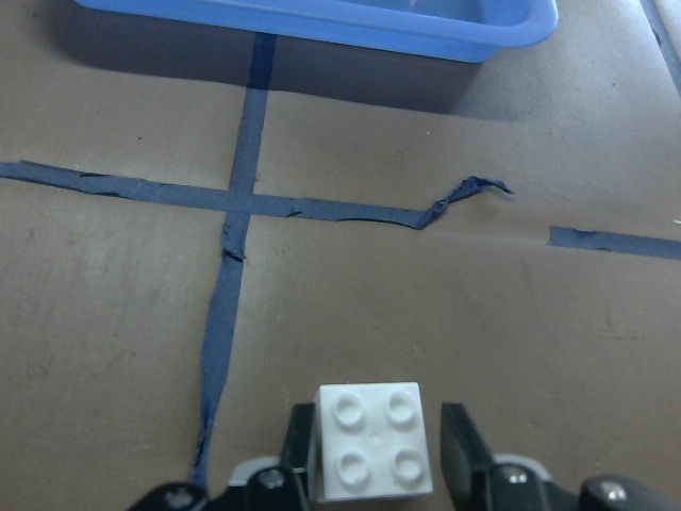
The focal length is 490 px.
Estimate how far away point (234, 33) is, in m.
0.248
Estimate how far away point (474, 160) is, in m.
0.234
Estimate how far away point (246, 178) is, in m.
0.209
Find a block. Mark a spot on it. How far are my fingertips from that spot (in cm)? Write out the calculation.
Where the fingertips would meet: pixel (380, 437), depth ≈ 16.0 cm
Block: pixel (375, 451), depth ≈ 14.4 cm
Ahead = object depth − fingertip depth = 14.4 − 16.0 = -1.6 cm
Right of the fingertips ≈ -0.3 cm
Down from the fingertips ≈ -0.1 cm
Distance = √(ahead² + right² + down²) = √((-1.6)² + (-0.3)² + (-0.1)²) = 1.6 cm
